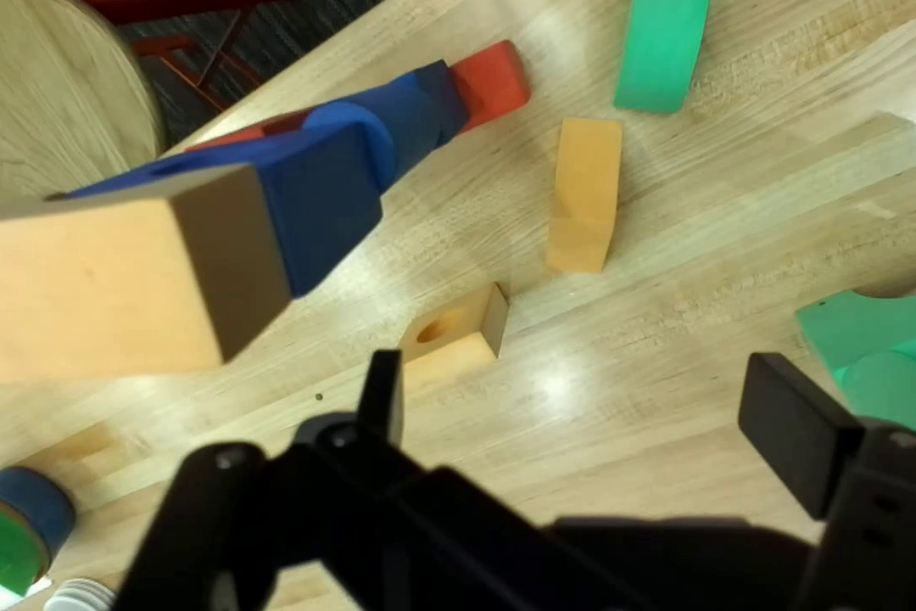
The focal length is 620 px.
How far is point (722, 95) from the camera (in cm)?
36.9
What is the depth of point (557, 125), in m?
0.393
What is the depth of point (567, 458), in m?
0.506
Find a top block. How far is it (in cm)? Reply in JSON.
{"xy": [69, 297], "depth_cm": 12.8}
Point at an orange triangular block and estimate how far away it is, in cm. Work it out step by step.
Position in the image: (583, 194)
Endpoints: (576, 272), (593, 119)
Apparent size = sqrt((593 - 576)^2 + (272 - 119)^2) = 154 px
Actual size: about 9.6 cm
Depth = focal length * actual size / apparent size = 620 * 9.6 / 154 = 38.6 cm
